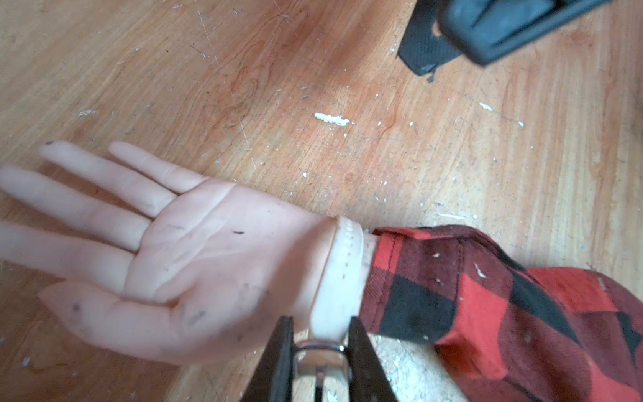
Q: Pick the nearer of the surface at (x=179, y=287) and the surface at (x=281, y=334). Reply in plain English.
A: The surface at (x=281, y=334) is nearer the lens.
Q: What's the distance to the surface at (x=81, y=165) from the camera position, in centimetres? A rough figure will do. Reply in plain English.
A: 16 cm.
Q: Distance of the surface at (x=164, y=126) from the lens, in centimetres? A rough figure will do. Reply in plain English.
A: Around 19 cm.
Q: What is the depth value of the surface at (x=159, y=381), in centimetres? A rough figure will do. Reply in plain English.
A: Roughly 15 cm.
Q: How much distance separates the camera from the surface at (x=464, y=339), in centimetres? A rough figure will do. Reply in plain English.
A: It's about 12 cm away.
